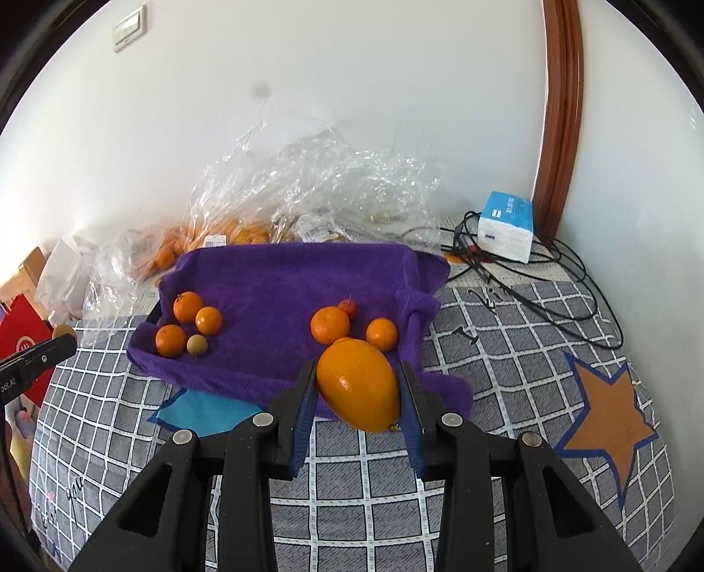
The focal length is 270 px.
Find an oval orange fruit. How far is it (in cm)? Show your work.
Location: (357, 384)
Edges: (331, 407), (389, 364)
Size in pixels = √((389 − 331)² + (407 − 364)²) = 72 px
Real size ≈ 2.9 cm
Depth = focal length × real size / size in pixels = 270 × 2.9 / 72 = 10.9 cm
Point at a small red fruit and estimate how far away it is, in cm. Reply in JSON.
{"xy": [350, 308], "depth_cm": 28.7}
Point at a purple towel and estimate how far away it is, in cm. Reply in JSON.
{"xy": [267, 291], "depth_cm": 33.9}
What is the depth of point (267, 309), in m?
0.316
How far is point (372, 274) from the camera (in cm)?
34.4
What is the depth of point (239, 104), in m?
0.336
